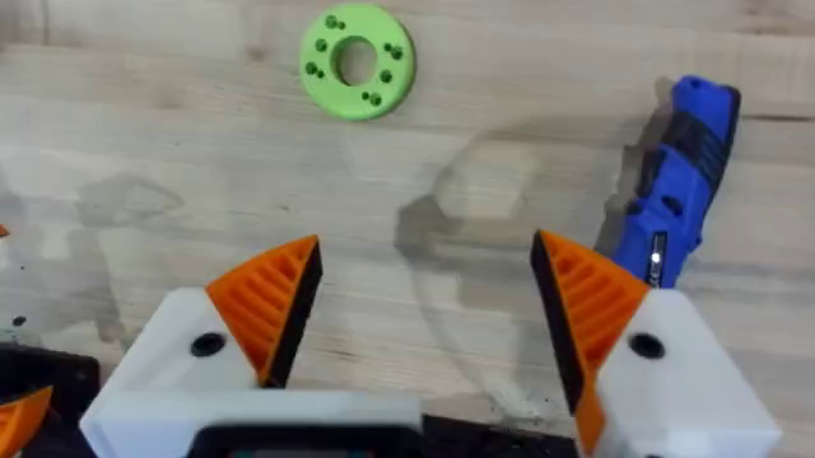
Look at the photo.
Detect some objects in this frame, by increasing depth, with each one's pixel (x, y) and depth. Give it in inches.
blue cordless screwdriver: [679, 181], 12.6 in
green plastic ring: [339, 26], 14.2 in

